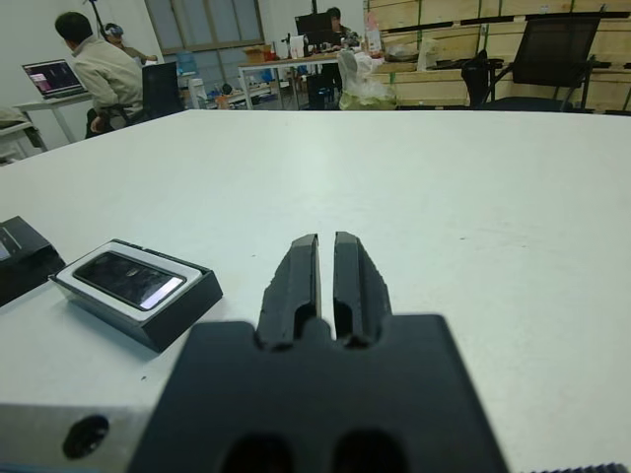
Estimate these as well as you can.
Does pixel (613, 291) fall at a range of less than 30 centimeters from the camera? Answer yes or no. Yes
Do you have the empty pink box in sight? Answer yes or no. No
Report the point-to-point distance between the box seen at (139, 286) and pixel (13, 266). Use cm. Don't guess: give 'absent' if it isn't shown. 12.0
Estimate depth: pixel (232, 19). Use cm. 427.3
